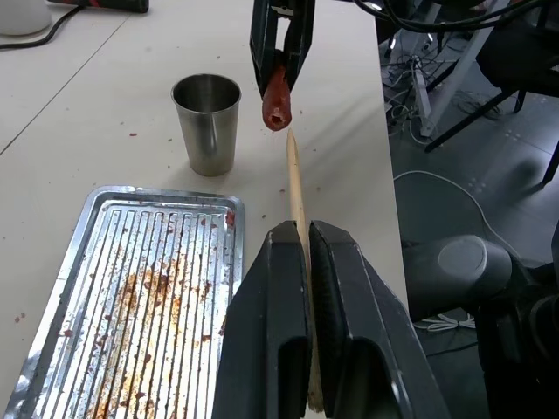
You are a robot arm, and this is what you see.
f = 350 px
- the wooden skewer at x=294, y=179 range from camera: 0.133 metres
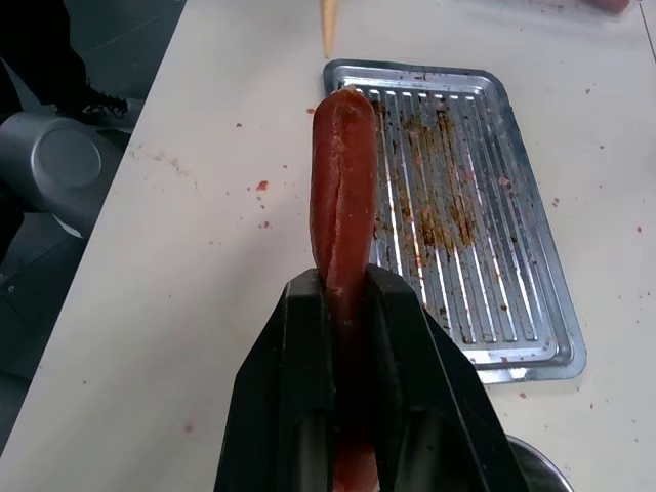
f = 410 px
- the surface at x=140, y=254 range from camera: 0.223 metres
